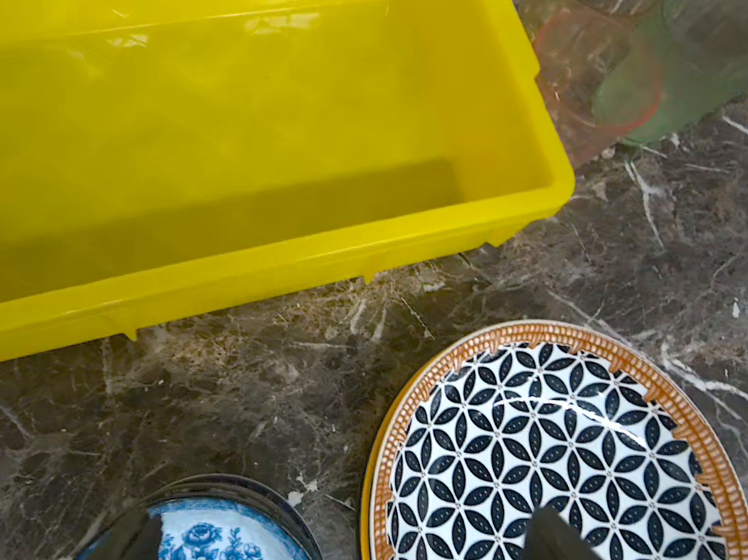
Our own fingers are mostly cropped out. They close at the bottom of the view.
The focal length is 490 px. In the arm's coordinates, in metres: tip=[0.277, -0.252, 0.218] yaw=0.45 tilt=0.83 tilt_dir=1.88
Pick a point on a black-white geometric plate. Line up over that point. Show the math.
Black-white geometric plate: at (537, 417)
Spot straight below the gripper: (280, 488)
Gap right in the image ~ 0.155 m
Gap up in the image ~ 0.036 m
Image right, in the arm's axes = (cos(yaw), sin(yaw)) = (cos(0.45), sin(0.45)) = (0.900, 0.435)
Image up, in the arm's axes = (-sin(yaw), cos(yaw)) = (-0.435, 0.900)
Move = gap right * image right + gap up * image up = 0.155 * (0.900, 0.435) + 0.036 * (-0.435, 0.900) = (0.124, 0.100) m
Goal = tip + move = (0.277, -0.252) + (0.124, 0.100) = (0.401, -0.152) m
Distance to move = sqrt(0.124**2 + 0.100**2) = 0.159 m
Already lined up (within 0.02 m)? 0.159 >= 0.02, so no
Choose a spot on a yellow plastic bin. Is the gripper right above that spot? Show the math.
Yellow plastic bin: at (163, 99)
Spot straight below the gripper: (280, 488)
Gap right in the image ~ -0.091 m
Gap up in the image ~ 0.243 m
Image right, in the arm's axes = (cos(yaw), sin(yaw)) = (cos(0.45), sin(0.45)) = (0.900, 0.435)
Image up, in the arm's axes = (-sin(yaw), cos(yaw)) = (-0.435, 0.900)
Move = gap right * image right + gap up * image up = -0.091 * (0.900, 0.435) + 0.243 * (-0.435, 0.900) = (-0.188, 0.179) m
Goal = tip + move = (0.277, -0.252) + (-0.188, 0.179) = (0.089, -0.073) m
Distance to move = sqrt((-0.188)**2 + 0.179**2) = 0.260 m
Lined up (within 0.02 m)? 0.260 >= 0.02, so no
